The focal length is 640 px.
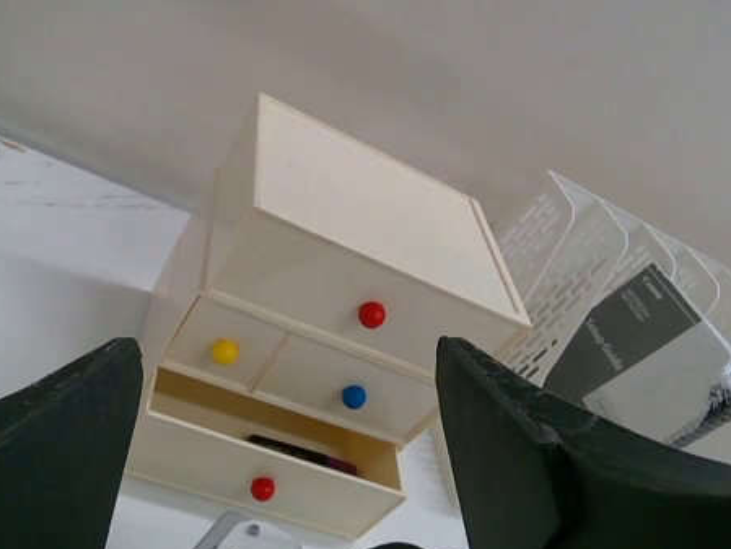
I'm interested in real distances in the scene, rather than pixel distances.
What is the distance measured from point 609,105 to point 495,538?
2.480ft

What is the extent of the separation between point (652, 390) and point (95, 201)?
0.626m

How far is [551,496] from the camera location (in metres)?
0.081

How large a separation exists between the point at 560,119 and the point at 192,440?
56.8 cm

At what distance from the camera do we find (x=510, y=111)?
0.761 metres

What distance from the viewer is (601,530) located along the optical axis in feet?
0.221

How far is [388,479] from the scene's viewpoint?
54.4cm

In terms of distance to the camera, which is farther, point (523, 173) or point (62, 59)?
point (523, 173)

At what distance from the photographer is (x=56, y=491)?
3.82 inches

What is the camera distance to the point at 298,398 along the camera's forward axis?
0.501 meters

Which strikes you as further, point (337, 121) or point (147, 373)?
point (337, 121)

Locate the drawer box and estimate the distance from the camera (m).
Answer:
[354,290], 0.435 m

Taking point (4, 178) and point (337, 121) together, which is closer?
point (4, 178)

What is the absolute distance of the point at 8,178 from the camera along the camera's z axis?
62.5 centimetres

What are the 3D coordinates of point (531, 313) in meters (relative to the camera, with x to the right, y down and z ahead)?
(0.195, 0.047, 0.774)

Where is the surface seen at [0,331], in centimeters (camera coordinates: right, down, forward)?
(-29.9, 4.7, 49.4)

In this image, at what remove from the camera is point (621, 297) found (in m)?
0.745

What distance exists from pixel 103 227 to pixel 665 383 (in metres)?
0.605
